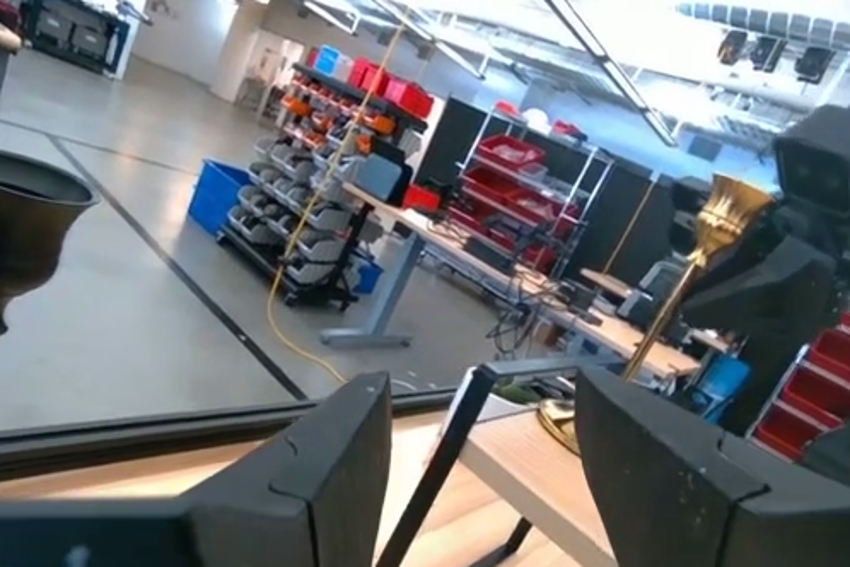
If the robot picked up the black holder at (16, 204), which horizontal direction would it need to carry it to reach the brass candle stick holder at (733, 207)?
right
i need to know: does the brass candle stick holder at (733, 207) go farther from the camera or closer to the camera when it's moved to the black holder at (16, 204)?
closer
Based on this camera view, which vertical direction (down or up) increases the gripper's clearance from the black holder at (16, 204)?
down
